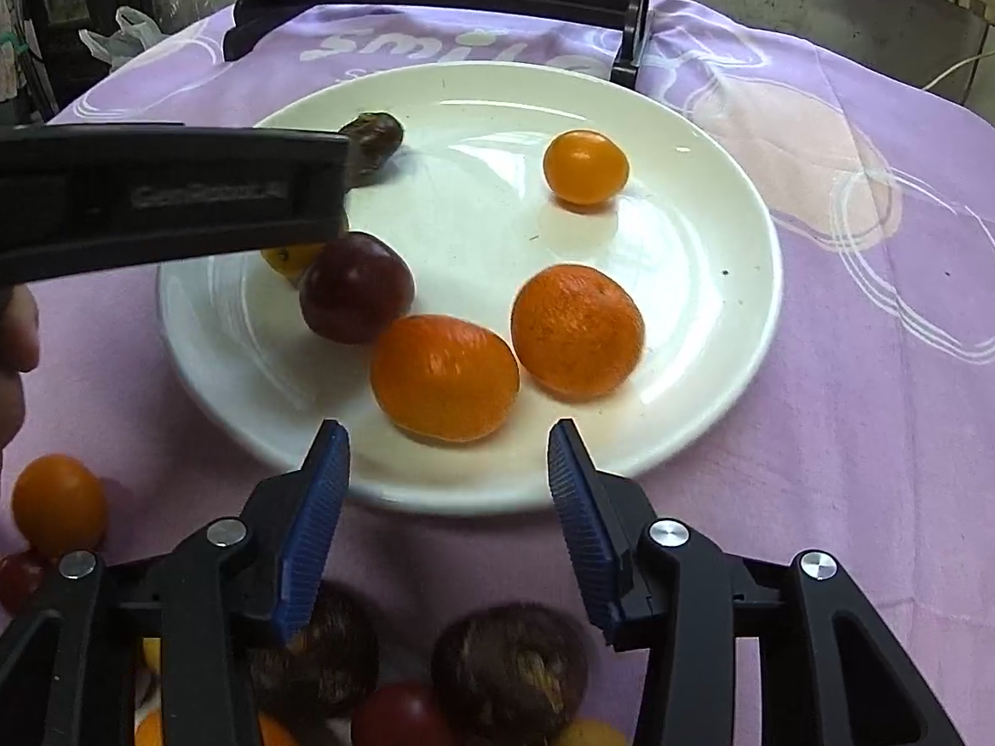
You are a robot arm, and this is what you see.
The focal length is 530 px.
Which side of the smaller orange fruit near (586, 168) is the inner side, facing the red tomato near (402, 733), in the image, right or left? left
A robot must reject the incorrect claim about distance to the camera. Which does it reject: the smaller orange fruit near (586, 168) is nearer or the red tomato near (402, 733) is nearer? the smaller orange fruit is nearer
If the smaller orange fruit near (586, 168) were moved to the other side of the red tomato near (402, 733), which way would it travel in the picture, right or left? left
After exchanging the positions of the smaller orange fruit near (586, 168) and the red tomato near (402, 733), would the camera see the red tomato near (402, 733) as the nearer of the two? no
